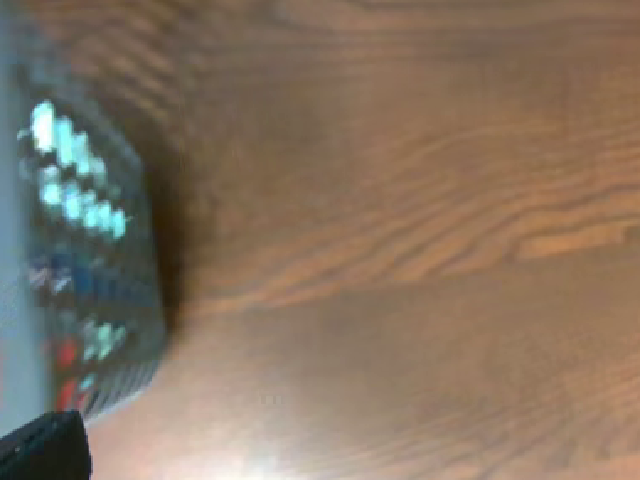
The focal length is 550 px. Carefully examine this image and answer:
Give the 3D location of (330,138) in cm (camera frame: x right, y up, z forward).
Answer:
(1.2, 9.1, 50.1)

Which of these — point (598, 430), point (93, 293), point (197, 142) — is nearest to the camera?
point (93, 293)

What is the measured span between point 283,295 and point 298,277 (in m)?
0.021

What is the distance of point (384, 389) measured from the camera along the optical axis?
1.500 feet

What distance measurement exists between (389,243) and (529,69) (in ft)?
0.689

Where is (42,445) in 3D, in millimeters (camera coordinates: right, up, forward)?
(-42, -31, 88)

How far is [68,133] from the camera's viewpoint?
0.329 m

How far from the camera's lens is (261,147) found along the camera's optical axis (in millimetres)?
506

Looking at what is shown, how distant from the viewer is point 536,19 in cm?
50.0

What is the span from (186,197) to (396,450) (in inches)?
11.24

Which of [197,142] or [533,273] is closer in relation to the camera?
[533,273]

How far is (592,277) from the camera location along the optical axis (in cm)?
45.4

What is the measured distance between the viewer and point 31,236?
0.221m

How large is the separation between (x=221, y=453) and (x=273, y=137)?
0.277 metres

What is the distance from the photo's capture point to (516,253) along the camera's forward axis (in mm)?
465

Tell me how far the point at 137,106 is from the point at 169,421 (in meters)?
0.281

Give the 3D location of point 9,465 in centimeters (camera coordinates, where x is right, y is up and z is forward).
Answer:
(-4.3, -3.1, 8.0)

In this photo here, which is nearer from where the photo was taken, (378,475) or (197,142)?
(378,475)

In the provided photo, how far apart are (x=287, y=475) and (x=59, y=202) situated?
0.934 ft

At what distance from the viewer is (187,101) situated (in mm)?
520

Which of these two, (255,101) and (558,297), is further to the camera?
(255,101)

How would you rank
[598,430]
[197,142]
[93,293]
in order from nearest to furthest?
[93,293], [598,430], [197,142]

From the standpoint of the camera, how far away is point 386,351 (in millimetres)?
462
